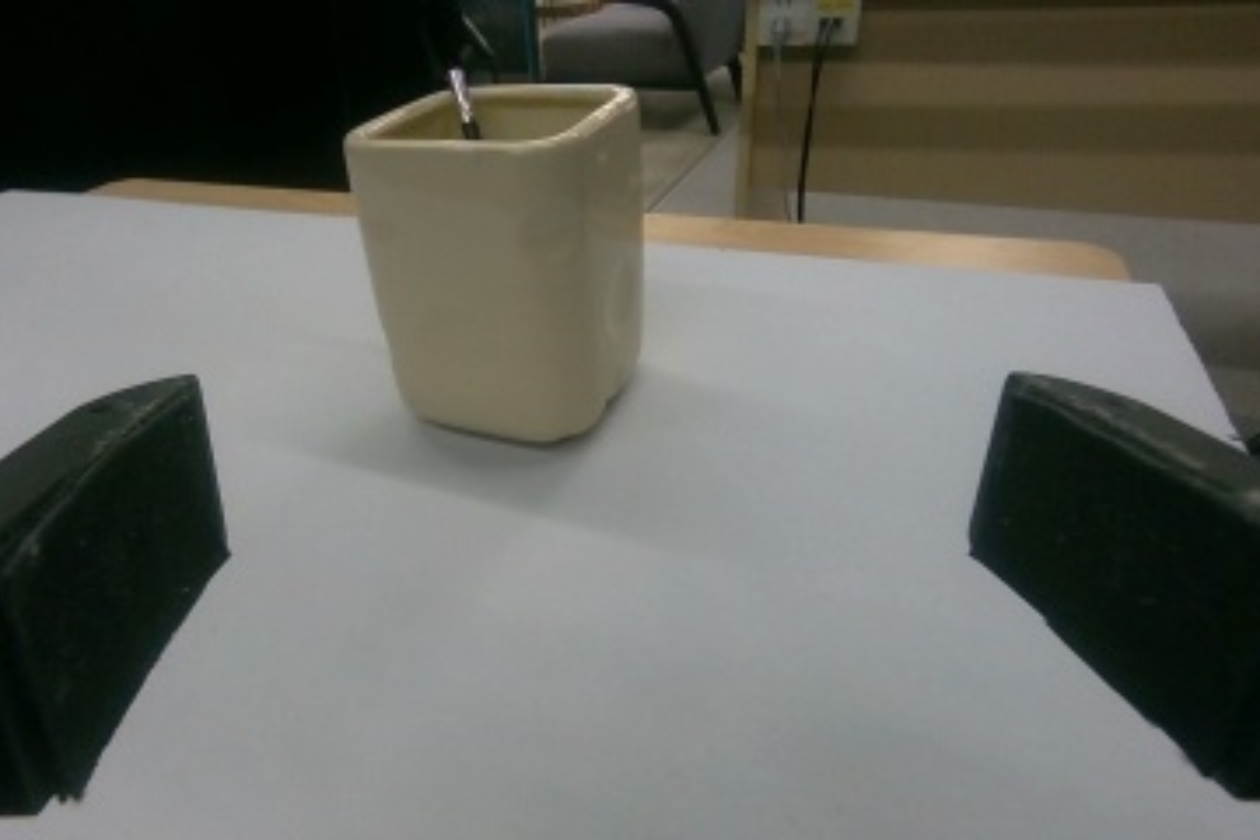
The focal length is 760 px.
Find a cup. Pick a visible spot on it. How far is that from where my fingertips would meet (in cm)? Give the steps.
Where the fingertips would meet: at (601, 463), depth ≈ 11.2 cm
Cup: at (509, 264), depth ≈ 23.1 cm
Ahead = object depth − fingertip depth = 23.1 − 11.2 = 11.9 cm
Right of the fingertips ≈ -1.9 cm
Down from the fingertips ≈ -5.4 cm
Total distance = √(ahead² + right² + down²) = √(11.9² + (-1.9)² + (-5.4)²) = 13.2 cm
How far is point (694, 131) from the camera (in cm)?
327.0
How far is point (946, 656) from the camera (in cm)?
18.5
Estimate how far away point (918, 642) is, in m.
0.189
